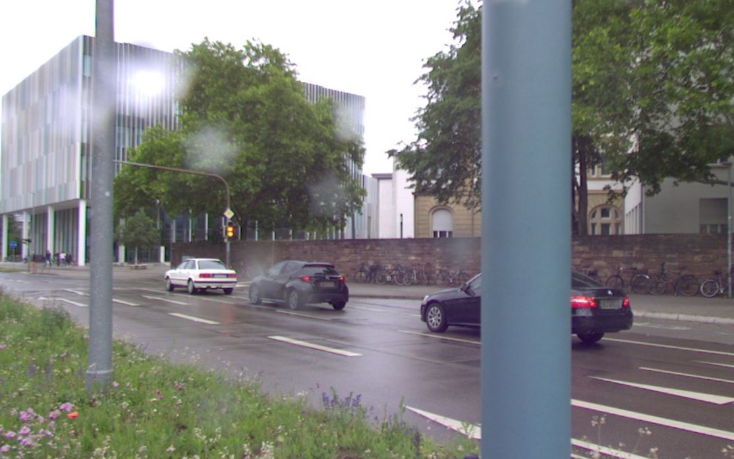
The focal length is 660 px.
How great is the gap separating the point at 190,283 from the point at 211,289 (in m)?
0.83

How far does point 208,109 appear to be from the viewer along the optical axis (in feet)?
146

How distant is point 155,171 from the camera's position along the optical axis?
41.7 meters

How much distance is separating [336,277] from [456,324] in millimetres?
6657

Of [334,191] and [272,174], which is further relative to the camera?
[334,191]

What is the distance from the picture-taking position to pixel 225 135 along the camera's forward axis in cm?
4145

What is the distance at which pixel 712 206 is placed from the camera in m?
30.7

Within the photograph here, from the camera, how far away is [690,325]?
53.6 feet

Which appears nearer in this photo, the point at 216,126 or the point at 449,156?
the point at 449,156

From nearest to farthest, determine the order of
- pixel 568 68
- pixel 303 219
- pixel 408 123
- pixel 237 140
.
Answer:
pixel 568 68, pixel 408 123, pixel 237 140, pixel 303 219

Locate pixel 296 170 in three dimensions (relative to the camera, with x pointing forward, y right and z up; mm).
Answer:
(42403, -4446, 3657)

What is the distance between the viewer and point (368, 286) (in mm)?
32836

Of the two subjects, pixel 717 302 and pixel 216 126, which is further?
pixel 216 126

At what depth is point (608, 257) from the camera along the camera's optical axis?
81.4ft

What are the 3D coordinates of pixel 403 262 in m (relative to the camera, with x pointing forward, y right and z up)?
(32.36, 1.82, -1.58)

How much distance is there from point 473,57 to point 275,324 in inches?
536

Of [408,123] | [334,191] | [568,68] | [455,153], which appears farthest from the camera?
[334,191]

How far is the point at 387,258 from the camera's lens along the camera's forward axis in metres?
33.1

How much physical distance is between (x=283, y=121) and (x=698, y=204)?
25354 mm

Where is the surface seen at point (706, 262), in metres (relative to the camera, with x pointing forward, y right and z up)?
(22.35, 12.01, -1.14)

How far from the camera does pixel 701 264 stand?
883 inches

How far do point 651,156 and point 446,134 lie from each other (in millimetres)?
7876

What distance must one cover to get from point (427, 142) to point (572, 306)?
15.8 meters
